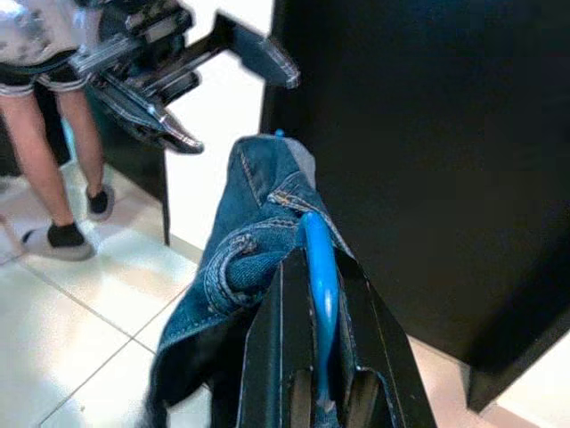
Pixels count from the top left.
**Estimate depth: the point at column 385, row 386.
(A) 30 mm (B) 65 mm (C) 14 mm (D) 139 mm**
(B) 65 mm

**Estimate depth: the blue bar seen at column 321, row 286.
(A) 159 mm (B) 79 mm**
(B) 79 mm

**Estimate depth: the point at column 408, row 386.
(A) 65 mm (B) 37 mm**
(A) 65 mm

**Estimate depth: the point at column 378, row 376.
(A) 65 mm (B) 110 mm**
(A) 65 mm

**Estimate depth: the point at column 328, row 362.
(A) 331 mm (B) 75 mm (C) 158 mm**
(B) 75 mm

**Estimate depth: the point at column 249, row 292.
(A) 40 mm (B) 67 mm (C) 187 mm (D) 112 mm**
(D) 112 mm

